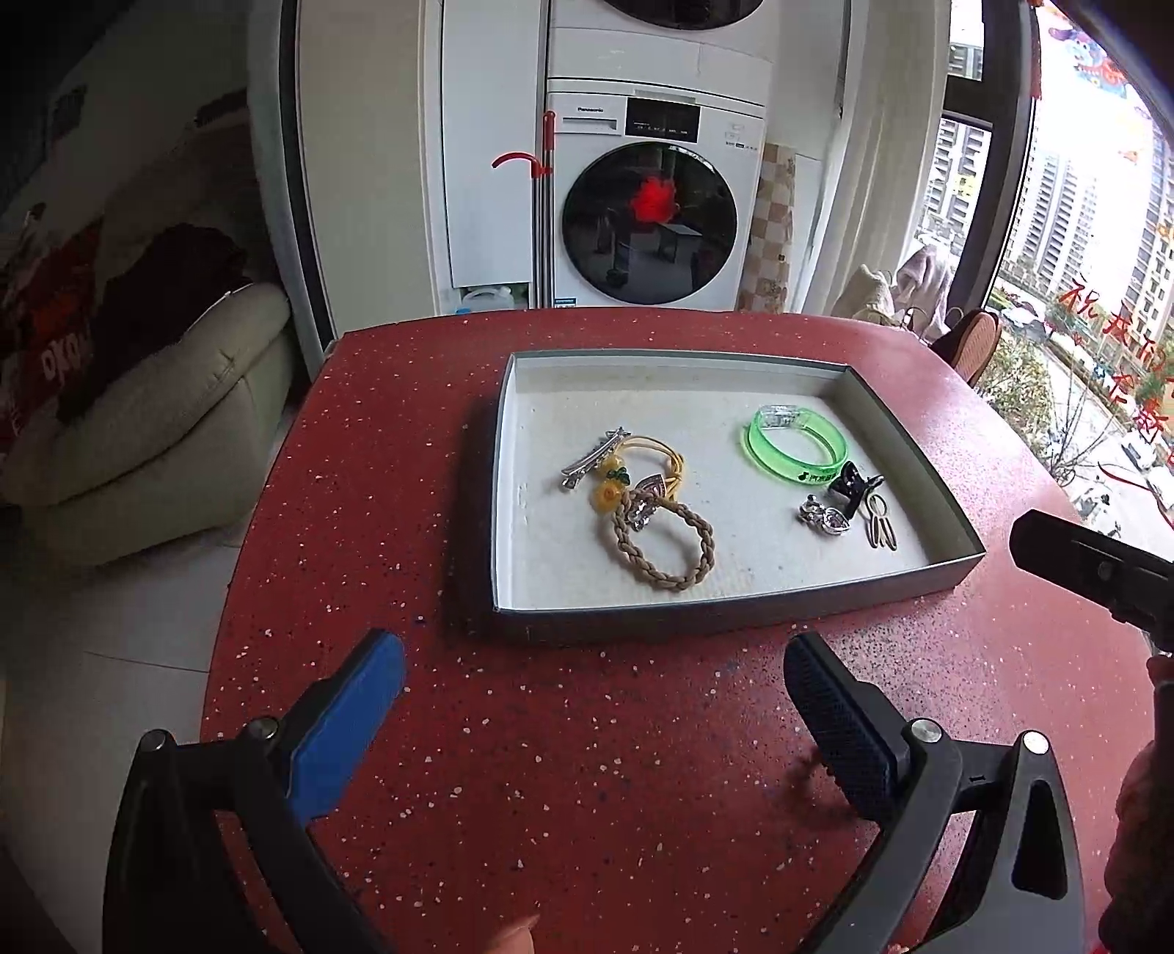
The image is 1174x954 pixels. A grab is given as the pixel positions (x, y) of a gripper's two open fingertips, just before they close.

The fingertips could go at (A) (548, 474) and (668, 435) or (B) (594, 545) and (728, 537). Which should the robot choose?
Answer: B

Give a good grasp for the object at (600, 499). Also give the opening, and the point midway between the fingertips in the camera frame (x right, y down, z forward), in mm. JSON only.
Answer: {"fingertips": [[586, 528], [705, 483]], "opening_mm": 81, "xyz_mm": [33, 1, 258]}

